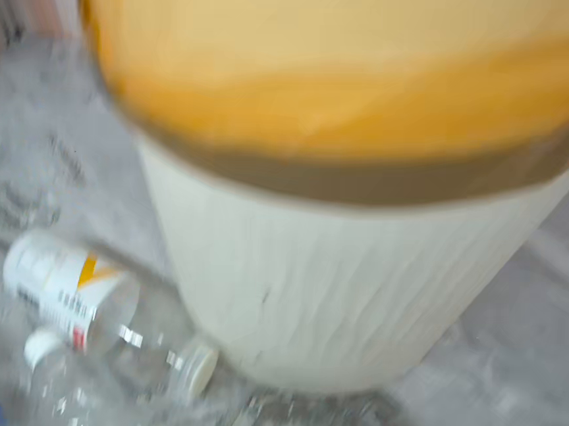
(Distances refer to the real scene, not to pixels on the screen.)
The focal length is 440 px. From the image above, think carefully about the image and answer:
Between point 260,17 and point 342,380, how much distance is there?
0.244 meters

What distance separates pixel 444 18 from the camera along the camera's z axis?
0.122 m

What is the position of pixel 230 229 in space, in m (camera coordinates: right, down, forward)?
(-0.026, 0.007, 0.206)

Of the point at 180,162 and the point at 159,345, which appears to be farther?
the point at 159,345

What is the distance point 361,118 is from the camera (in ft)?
0.464

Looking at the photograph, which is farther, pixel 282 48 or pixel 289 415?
pixel 289 415

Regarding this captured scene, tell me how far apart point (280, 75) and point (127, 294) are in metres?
0.223

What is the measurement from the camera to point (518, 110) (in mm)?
143

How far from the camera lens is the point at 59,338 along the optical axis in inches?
11.52

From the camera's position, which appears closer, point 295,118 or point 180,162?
point 295,118

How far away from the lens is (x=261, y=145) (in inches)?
6.01

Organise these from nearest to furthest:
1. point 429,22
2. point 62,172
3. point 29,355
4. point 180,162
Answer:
point 429,22, point 180,162, point 29,355, point 62,172

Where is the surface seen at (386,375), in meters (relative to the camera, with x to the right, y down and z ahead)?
(0.066, 0.105, 0.322)

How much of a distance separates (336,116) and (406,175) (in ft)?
0.106

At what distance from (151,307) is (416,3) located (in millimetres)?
253

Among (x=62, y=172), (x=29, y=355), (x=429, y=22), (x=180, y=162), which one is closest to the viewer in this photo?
(x=429, y=22)

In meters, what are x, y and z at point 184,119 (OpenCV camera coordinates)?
(-0.036, -0.031, 0.157)

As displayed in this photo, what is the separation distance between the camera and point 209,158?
166 mm

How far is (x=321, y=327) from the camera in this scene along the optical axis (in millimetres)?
248

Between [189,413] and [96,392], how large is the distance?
0.250 ft

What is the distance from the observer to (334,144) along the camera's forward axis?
149mm

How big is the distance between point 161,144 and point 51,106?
0.467 m

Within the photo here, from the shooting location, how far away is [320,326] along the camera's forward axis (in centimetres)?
24.8
